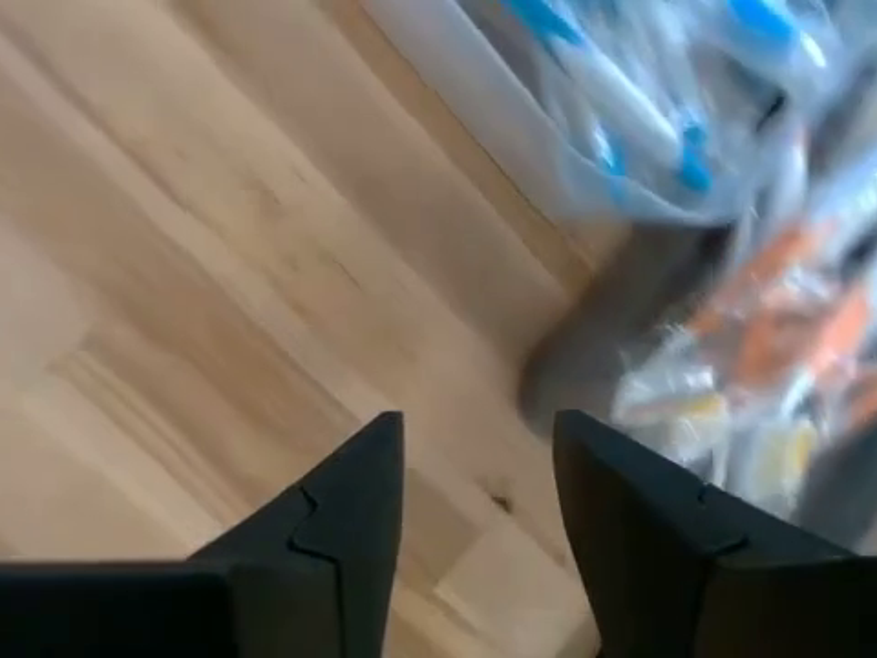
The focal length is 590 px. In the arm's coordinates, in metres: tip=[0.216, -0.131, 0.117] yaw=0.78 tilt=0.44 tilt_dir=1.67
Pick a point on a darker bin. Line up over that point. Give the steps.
Darker bin: at (824, 348)
Spot straight below the gripper: (364, 367)
Offset right in the image ~ 0.152 m
Offset up in the image ~ 0.009 m
Image right, in the arm's axes = (cos(yaw), sin(yaw)) = (cos(0.78), sin(0.78)) = (0.711, 0.703)
Image up, in the arm's axes = (-sin(yaw), cos(yaw)) = (-0.703, 0.711)
Move = offset right * image right + offset up * image up = 0.152 * (0.711, 0.703) + 0.009 * (-0.703, 0.711) = (0.102, 0.113) m
New position = tip + move = (0.216, -0.131) + (0.102, 0.113) = (0.318, -0.018) m
Length of the move = sqrt(0.102**2 + 0.113**2) = 0.152 m
Lined up already (within 0.02 m)? 0.152 >= 0.02, so no
